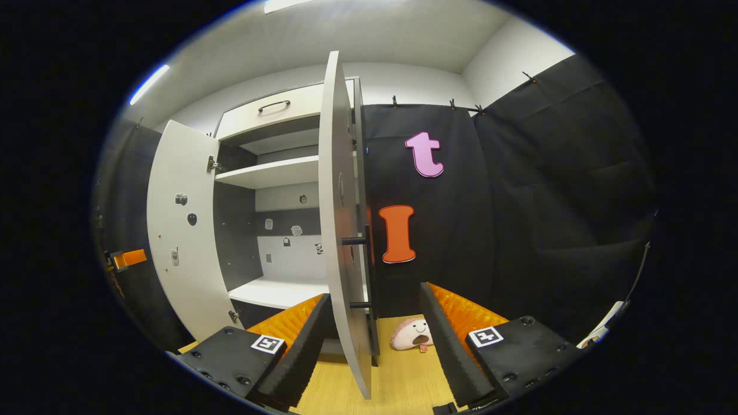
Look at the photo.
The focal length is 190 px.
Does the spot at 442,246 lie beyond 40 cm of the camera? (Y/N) Y
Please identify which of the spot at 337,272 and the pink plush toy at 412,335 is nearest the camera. The spot at 337,272
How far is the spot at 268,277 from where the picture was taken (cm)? 69.2 cm
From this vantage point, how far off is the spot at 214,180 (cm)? 48.0 cm
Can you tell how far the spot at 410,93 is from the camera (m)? 1.426 m
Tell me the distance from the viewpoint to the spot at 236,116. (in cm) 49.8 cm
